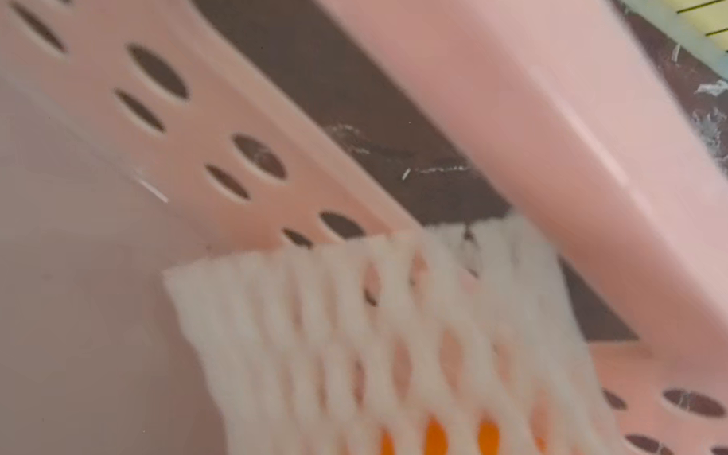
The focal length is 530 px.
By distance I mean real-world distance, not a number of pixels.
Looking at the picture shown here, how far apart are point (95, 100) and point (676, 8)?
220 millimetres

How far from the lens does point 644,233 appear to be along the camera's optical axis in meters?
0.049

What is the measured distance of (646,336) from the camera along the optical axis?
0.060 metres

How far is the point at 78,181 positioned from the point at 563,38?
8.3 cm

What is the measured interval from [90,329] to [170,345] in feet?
0.041

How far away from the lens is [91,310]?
3.83 inches

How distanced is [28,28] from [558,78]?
74mm

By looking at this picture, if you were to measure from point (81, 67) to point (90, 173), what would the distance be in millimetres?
20

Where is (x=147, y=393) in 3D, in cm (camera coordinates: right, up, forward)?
(-3.6, -2.7, 10.0)

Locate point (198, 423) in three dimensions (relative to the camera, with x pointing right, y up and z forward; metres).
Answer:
(-0.029, -0.034, 0.103)

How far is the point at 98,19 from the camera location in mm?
70

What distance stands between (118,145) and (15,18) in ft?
0.070

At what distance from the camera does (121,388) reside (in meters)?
0.098

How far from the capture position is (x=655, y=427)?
2.94 inches

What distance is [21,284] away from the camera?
0.307ft

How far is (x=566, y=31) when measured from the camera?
0.042 meters

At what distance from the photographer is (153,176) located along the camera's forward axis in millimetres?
98

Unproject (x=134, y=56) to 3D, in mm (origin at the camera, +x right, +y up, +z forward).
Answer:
(-28, 20, 73)
